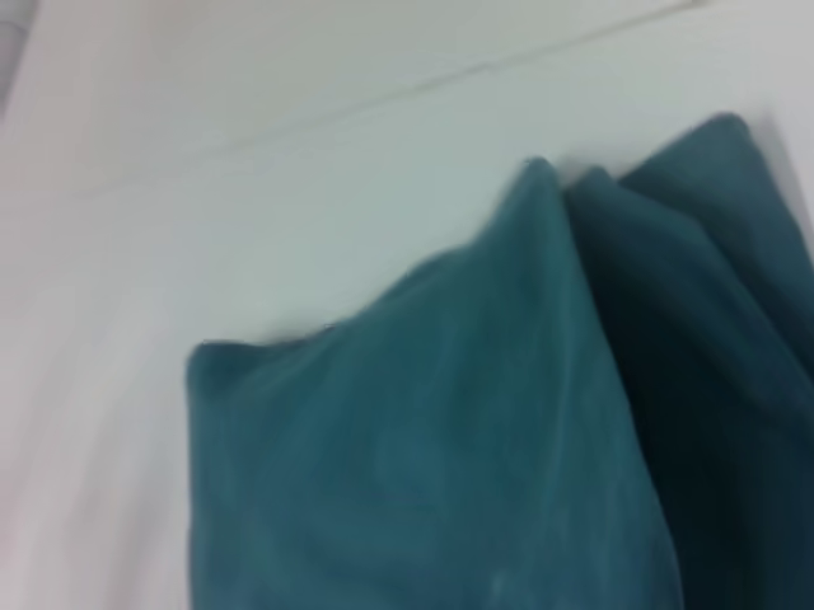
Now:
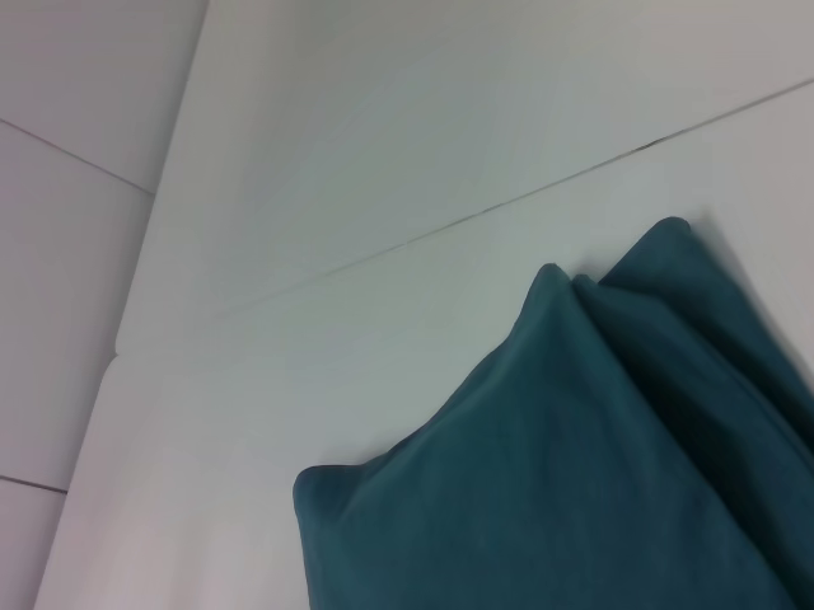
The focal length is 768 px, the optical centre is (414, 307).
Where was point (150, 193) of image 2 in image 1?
[26, 32]
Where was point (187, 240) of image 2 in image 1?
[69, 92]
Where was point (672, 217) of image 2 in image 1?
[728, 113]
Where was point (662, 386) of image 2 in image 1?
[697, 325]
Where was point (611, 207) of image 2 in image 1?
[638, 96]
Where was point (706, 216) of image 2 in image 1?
[768, 118]
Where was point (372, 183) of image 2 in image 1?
[315, 41]
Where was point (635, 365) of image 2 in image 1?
[662, 295]
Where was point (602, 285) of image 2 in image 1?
[621, 186]
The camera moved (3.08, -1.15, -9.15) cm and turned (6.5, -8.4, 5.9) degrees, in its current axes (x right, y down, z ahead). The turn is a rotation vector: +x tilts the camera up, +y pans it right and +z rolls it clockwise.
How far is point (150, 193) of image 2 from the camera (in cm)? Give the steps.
In image 1: (26, 32)
Lens distortion: small
Without the rotation = (26, 32) rotated by (-6.5, 8.4, -5.9) degrees = (148, 172)
Shift in y = 172 - 193 = -21 px
Pixels from centre = 172 - 307 = -135 px
Depth = (focal length * move down - pixels from centre * move ahead) / shift = (768 * (-1.15) - (-135) * (-9.15)) / (-21) = (-883.2 - 1235.25) / (-21) = -2118.45 / (-21) = 100.9 cm
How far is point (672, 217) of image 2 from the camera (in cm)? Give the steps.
In image 1: (728, 113)
Lens distortion: small
Without the rotation = (728, 113) rotated by (-6.5, 8.4, -5.9) degrees = (840, 155)
Shift in x = 840 - 672 = 168 px
Pixels from centre = 840 - 414 = 426 px
Depth = (focal length * move right - pixels from centre * move ahead) / shift = (768 * 3.08 - 426 * (-9.15)) / 168 = (2365.44 - (-3897.9)) / 168 = 6263.34 / 168 = 37.3 cm
